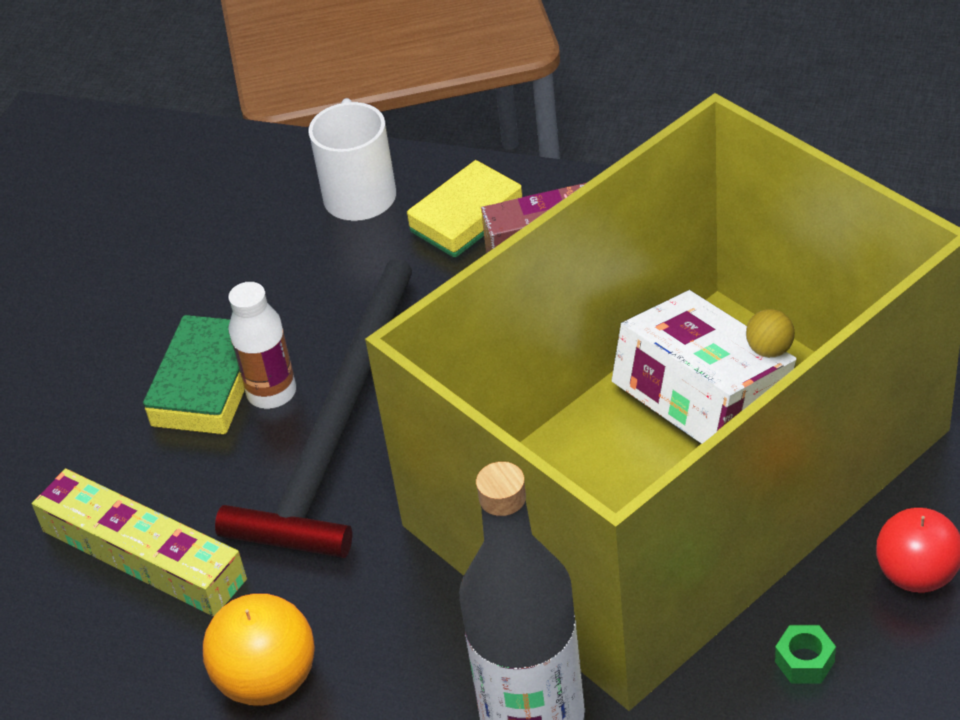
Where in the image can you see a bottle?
(518,612)

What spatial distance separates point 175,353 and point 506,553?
0.561m

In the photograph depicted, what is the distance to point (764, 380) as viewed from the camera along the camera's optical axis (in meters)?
1.559

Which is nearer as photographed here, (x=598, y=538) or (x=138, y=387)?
(x=598, y=538)

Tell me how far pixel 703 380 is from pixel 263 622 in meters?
0.404

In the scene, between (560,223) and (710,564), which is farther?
(560,223)

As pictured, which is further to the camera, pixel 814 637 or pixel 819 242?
pixel 819 242

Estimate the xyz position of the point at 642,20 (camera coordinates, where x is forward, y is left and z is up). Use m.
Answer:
(3.384, -0.287, 0.600)

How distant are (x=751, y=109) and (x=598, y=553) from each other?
198.2cm

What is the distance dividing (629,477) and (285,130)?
588 mm

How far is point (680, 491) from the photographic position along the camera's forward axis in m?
1.312

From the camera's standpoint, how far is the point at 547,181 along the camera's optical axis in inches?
73.06

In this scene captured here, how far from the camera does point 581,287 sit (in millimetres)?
1569

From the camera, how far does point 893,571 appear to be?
1.454 meters

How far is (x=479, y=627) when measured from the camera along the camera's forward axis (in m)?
1.268

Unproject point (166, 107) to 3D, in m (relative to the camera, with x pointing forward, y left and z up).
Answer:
(3.343, 0.547, 0.441)

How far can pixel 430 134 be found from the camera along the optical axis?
3.222 meters

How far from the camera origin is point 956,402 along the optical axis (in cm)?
161.0
